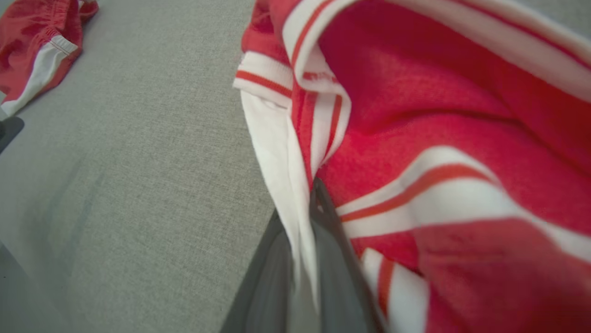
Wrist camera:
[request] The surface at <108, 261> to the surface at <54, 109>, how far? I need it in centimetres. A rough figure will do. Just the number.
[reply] 23
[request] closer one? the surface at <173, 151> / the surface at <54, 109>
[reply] surface at <173, 151>
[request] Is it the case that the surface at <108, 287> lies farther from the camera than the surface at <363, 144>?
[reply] Yep
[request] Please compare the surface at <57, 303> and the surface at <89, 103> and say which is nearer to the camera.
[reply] surface at <57, 303>
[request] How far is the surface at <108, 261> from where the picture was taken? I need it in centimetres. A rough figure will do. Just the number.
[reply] 15
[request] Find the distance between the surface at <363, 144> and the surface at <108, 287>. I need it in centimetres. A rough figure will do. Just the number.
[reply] 18
